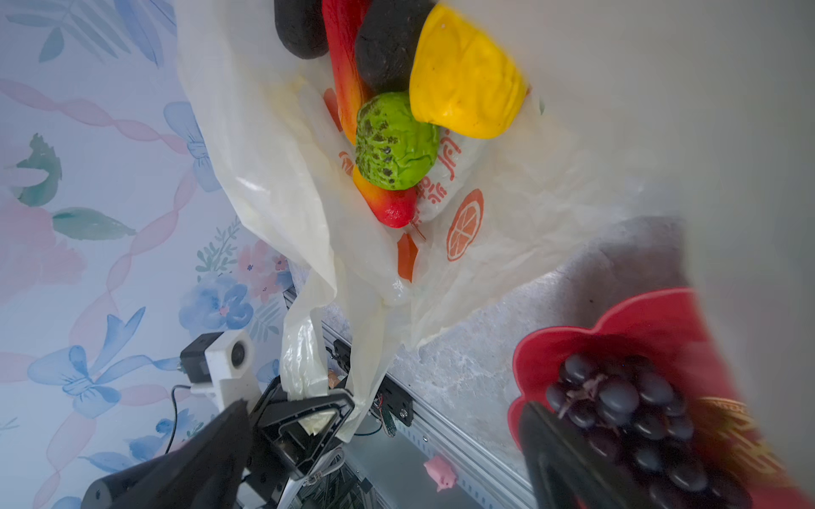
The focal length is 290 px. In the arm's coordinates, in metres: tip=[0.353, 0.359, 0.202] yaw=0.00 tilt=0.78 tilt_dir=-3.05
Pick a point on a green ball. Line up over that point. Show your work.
Green ball: pixel (395, 141)
Spot straight below the gripper: (559, 231)
Offset right in the image ≈ -0.110 m
Offset up in the image ≈ 0.052 m
Image right, in the arm's axes = (cos(yaw), sin(yaw)) = (cos(0.00), sin(0.00)) = (1.000, 0.000)
Image up, in the arm's axes = (-sin(yaw), cos(yaw)) = (0.000, 1.000)
Move = offset right × image right + offset up × image up = -0.110 × (1.000, 0.000) + 0.052 × (0.000, 1.000) = (-0.110, 0.052) m
Target = tip + move = (0.353, 0.359) + (-0.110, 0.052) = (0.243, 0.411) m
Distance to move = √((-0.110)² + 0.052²) = 0.122 m
Lined up before the move (within 0.02 m)? 0.122 ≥ 0.02, so no
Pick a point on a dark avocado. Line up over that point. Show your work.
Dark avocado: pixel (387, 43)
Spot straight below the gripper: (559, 231)
Offset right in the image ≈ -0.124 m
Offset up in the image ≈ 0.109 m
Image right, in the arm's axes = (cos(yaw), sin(yaw)) = (cos(0.00), sin(0.00)) = (1.000, 0.000)
Image up, in the arm's axes = (-sin(yaw), cos(yaw)) = (0.000, 1.000)
Move = offset right × image right + offset up × image up = -0.124 × (1.000, 0.000) + 0.109 × (0.000, 1.000) = (-0.124, 0.109) m
Target = tip + move = (0.353, 0.359) + (-0.124, 0.109) = (0.229, 0.468) m
Distance to move = √((-0.124)² + 0.109²) = 0.165 m
Lined up before the move (within 0.02 m)? 0.165 ≥ 0.02, so no
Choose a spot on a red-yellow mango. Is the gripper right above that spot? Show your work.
Red-yellow mango: pixel (387, 205)
Spot straight below the gripper: (559, 231)
Offset right in the image ≈ -0.137 m
Offset up in the image ≈ -0.008 m, ignoring height (the point only appears above the landing spot because of the viewpoint)
Image right, in the arm's axes = (cos(yaw), sin(yaw)) = (cos(0.00), sin(0.00)) = (1.000, 0.000)
Image up, in the arm's axes = (-sin(yaw), cos(yaw)) = (0.000, 1.000)
Move = offset right × image right + offset up × image up = -0.137 × (1.000, 0.000) + (-0.008) × (0.000, 1.000) = (-0.137, -0.008) m
Target = tip + move = (0.353, 0.359) + (-0.137, -0.008) = (0.216, 0.351) m
Distance to move = √((-0.137)² + (-0.008)²) = 0.137 m
Lined up (within 0.02 m)? 0.137 ≥ 0.02, so no
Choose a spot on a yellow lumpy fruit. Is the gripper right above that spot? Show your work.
Yellow lumpy fruit: pixel (463, 74)
Spot straight below the gripper: (559, 231)
Offset right in the image ≈ -0.060 m
Offset up in the image ≈ 0.092 m
Image right, in the arm's axes = (cos(yaw), sin(yaw)) = (cos(0.00), sin(0.00)) = (1.000, 0.000)
Image up, in the arm's axes = (-sin(yaw), cos(yaw)) = (0.000, 1.000)
Move = offset right × image right + offset up × image up = -0.060 × (1.000, 0.000) + 0.092 × (0.000, 1.000) = (-0.060, 0.092) m
Target = tip + move = (0.353, 0.359) + (-0.060, 0.092) = (0.293, 0.451) m
Distance to move = √((-0.060)² + 0.092²) = 0.110 m
Lined up (within 0.02 m)? 0.110 ≥ 0.02, so no
